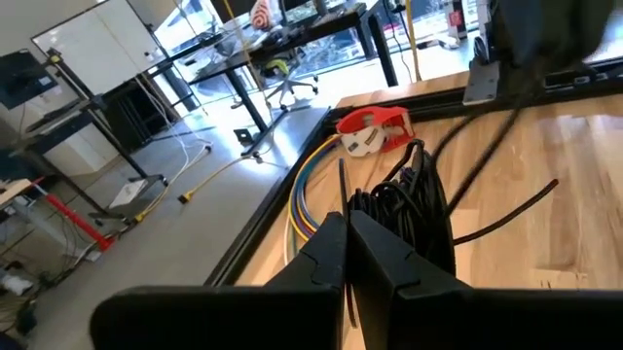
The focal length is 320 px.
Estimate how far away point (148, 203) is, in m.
3.008
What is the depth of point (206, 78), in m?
2.472
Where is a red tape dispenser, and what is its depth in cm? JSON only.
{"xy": [375, 129], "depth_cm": 55.1}
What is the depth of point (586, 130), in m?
0.406
